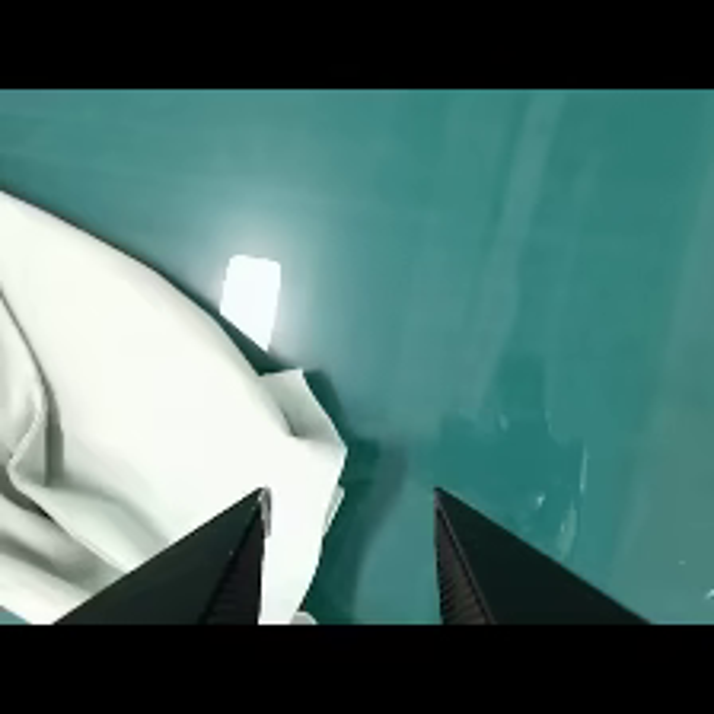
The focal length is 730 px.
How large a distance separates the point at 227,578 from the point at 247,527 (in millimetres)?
16

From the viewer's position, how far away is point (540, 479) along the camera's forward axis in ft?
1.115

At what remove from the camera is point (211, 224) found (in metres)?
0.370

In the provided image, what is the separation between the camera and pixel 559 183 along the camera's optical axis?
33.4cm

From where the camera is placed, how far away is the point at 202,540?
5.30 inches

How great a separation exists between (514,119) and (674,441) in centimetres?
16.3

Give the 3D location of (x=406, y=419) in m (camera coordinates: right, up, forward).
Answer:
(0.046, -0.011, 0.352)

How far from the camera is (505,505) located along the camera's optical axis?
0.343 meters

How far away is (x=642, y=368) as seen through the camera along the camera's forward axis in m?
0.328

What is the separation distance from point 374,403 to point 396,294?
53 millimetres

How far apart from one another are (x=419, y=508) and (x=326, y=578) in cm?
5.9

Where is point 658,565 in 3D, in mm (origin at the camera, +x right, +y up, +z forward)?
(156, -76, 328)

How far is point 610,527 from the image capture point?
33.3 cm

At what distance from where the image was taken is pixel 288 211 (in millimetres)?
363

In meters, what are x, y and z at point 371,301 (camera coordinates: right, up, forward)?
(0.030, 0.046, 0.354)

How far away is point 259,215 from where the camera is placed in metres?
0.366

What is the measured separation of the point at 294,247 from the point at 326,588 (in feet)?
0.559

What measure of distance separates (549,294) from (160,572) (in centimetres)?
26.6
